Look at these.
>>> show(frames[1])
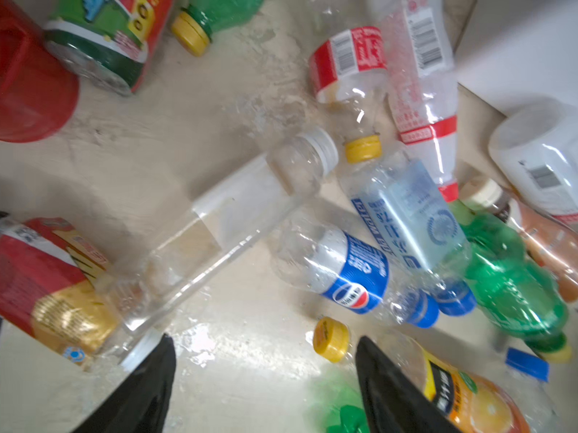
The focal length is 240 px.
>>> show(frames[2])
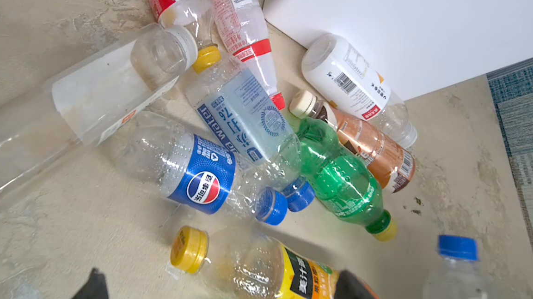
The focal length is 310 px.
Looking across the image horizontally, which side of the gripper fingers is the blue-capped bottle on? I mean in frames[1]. right
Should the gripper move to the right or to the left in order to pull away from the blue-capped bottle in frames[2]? right
